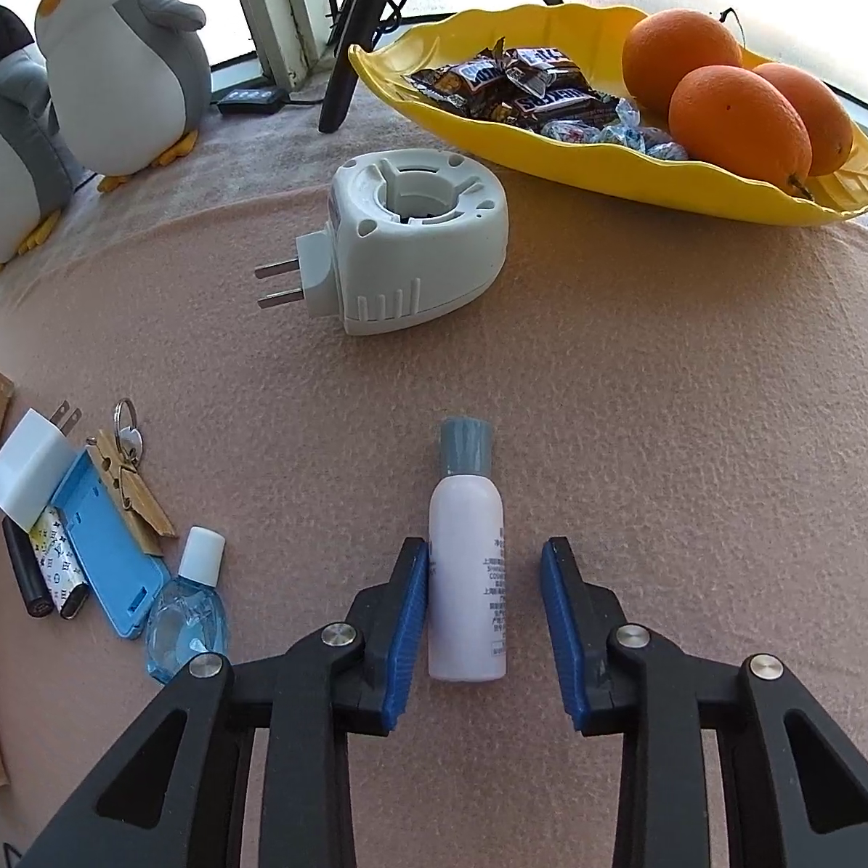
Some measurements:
How wide does the hand have to open to take the white bottle? Answer: About 1.9 cm.
I'd like the distance from the camera to the white bottle. Answer: About 10.9 cm.
